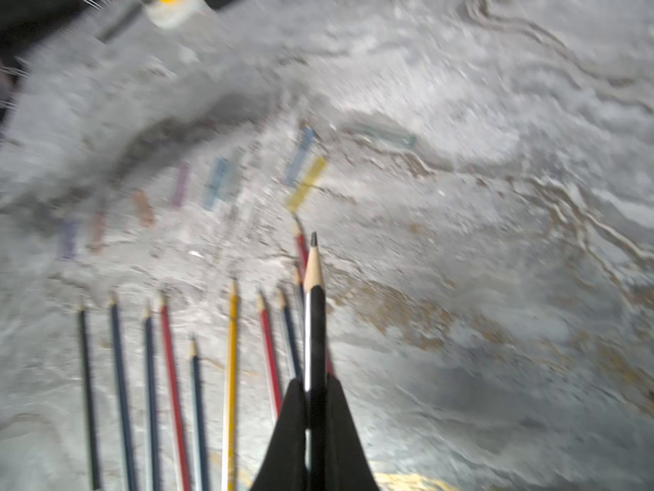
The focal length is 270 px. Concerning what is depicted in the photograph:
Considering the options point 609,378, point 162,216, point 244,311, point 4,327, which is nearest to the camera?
point 609,378

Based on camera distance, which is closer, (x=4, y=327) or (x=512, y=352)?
(x=512, y=352)

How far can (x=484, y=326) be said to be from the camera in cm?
15.7

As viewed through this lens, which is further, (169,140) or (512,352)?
(169,140)

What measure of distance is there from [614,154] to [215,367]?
0.938ft

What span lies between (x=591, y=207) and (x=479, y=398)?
0.114m

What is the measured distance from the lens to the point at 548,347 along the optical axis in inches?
5.68

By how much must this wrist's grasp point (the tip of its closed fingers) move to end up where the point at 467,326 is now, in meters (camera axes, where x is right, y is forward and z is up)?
(0.081, 0.063, 0.006)

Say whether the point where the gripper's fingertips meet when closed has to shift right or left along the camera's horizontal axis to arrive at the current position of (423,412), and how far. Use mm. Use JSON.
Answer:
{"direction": "right", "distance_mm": 55}

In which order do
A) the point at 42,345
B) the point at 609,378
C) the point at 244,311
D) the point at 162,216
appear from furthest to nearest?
the point at 42,345, the point at 162,216, the point at 244,311, the point at 609,378

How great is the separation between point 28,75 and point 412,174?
80.2cm

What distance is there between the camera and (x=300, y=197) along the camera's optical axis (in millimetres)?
223

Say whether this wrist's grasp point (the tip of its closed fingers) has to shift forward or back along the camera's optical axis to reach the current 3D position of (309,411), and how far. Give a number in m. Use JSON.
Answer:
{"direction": "back", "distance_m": 0.020}

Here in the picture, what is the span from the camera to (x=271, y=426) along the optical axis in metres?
0.185

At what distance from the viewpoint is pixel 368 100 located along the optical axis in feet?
0.731

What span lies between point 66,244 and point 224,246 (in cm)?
25.2

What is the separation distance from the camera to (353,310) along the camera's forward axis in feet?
0.607

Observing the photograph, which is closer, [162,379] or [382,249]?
[382,249]

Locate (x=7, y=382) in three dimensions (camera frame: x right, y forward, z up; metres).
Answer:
(-0.362, 0.305, -0.145)

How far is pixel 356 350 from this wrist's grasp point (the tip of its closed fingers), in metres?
0.086

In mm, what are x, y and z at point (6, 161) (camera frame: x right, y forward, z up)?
(-571, 471, 139)

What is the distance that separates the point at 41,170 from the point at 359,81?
0.505m

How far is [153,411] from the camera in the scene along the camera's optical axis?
22.3 centimetres

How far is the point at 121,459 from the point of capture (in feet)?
0.731

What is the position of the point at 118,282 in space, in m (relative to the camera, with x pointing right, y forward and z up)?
(-0.216, 0.279, -0.035)

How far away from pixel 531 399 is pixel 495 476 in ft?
0.130

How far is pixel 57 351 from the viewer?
287 mm
